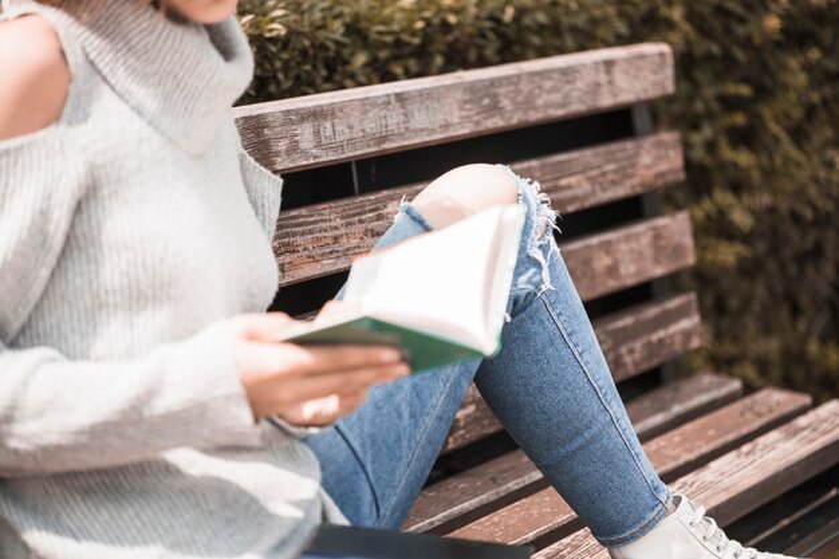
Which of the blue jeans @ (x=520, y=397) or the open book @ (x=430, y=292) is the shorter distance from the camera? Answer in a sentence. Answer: The open book is closer.
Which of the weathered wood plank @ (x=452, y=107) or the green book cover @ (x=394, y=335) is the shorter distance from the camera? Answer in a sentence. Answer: The green book cover is closer.
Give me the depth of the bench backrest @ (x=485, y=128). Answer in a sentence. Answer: The depth is 312 cm.
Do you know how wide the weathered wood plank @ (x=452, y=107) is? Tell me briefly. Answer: 10 cm or so.
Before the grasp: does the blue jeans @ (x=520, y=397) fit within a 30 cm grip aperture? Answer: No.
